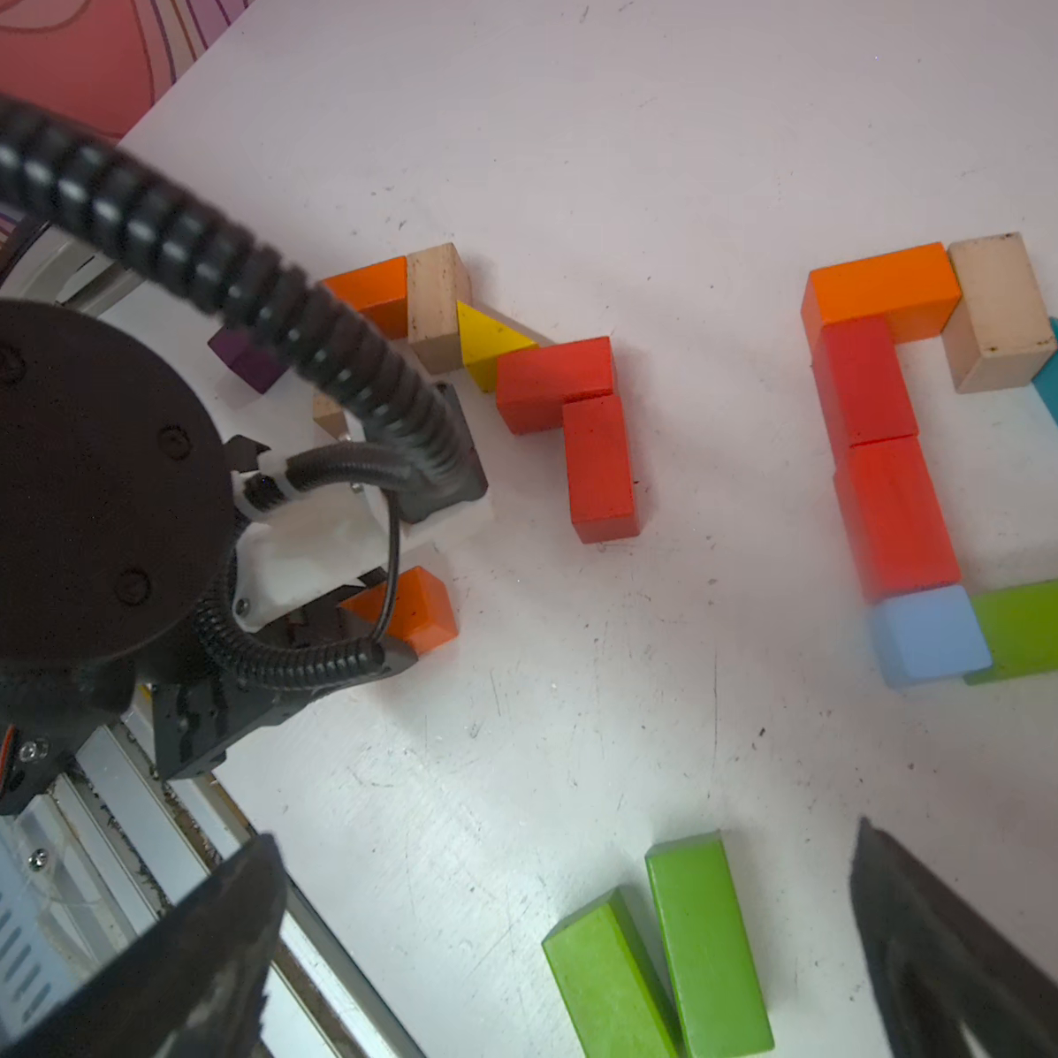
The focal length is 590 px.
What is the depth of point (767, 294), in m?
0.328
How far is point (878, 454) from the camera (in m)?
0.254
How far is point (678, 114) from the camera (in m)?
0.385
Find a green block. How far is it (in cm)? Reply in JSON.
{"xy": [710, 960], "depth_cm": 21.3}
